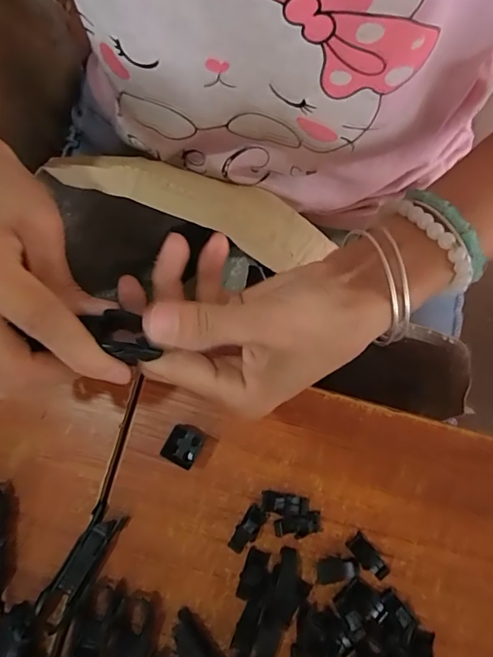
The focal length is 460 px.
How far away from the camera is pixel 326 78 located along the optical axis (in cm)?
20.2

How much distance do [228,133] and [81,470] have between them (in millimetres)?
224

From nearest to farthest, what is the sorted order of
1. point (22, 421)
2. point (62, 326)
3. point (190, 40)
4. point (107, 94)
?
point (62, 326) < point (190, 40) < point (22, 421) < point (107, 94)

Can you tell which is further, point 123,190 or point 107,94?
point 107,94

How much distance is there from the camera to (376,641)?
25.2cm

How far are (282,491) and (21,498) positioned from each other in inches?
6.12

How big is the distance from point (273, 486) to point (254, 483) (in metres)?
0.012

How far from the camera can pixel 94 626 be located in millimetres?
257

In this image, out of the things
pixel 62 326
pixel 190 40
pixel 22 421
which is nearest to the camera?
pixel 62 326

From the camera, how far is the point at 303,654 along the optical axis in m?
0.253

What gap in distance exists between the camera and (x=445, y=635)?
25.9 centimetres

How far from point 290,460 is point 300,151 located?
187mm

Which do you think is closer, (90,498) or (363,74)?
(363,74)

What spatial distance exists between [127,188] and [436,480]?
10.44 inches

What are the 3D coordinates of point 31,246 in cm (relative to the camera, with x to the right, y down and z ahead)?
(-8.9, -3.4, 19.0)

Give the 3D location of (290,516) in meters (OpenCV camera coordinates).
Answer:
(0.025, 0.107, 0.262)

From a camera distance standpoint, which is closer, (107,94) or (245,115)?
(245,115)

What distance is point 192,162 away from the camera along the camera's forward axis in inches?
12.52

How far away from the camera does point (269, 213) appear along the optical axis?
0.306 metres

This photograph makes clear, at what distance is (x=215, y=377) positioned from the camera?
0.203 m

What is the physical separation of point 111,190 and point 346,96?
0.166 meters

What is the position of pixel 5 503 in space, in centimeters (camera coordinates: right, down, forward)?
(-14.2, 10.3, 27.2)

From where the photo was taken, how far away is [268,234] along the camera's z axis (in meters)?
0.296
